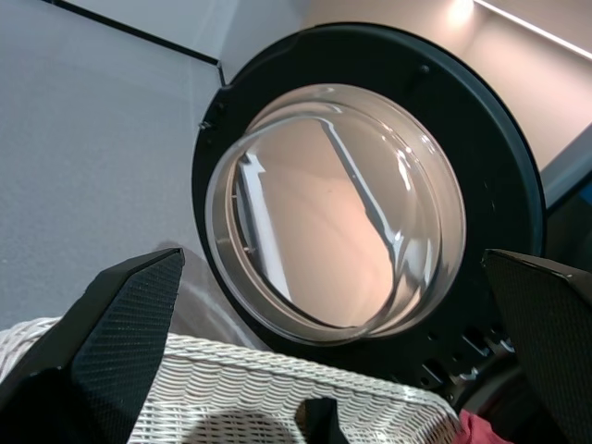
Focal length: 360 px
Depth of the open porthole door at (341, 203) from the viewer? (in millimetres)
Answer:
347
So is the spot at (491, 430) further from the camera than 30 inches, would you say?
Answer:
nope
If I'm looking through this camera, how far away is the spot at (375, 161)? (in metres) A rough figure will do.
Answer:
0.32
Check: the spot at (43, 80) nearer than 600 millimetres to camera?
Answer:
nope
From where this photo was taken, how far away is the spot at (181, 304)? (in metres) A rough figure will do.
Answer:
0.69
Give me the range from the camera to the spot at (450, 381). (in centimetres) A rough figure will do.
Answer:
37
